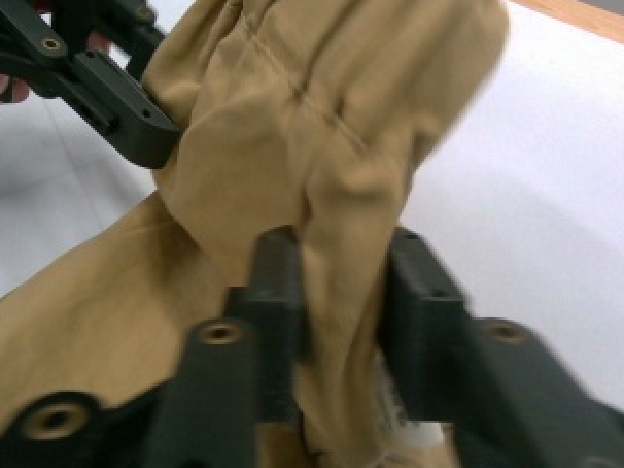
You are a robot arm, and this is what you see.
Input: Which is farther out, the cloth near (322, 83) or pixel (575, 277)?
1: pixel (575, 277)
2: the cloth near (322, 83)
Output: 1
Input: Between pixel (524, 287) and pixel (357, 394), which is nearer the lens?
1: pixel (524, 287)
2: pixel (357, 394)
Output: 2
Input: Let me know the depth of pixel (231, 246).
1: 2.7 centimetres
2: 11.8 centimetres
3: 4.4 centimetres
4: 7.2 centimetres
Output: 2
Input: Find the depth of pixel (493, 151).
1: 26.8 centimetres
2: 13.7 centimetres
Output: 1
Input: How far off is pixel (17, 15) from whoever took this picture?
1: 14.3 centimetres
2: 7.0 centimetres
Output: 1
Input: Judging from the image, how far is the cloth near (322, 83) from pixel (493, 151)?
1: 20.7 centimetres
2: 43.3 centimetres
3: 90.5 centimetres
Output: 1
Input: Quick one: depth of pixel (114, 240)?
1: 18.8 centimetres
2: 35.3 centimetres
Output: 1
